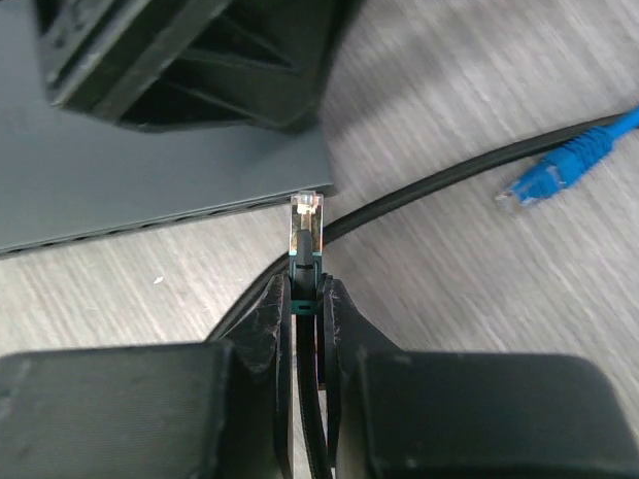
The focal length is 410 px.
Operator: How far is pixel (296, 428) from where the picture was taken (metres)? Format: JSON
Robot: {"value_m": 0.166}
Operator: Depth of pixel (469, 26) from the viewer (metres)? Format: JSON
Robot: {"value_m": 0.167}
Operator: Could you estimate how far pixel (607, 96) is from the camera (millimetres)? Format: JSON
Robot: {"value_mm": 160}
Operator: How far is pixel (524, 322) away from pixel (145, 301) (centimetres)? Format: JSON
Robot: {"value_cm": 15.8}
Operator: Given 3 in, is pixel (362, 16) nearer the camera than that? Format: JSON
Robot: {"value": false}
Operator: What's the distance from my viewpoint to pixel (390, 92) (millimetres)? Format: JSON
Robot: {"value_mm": 168}
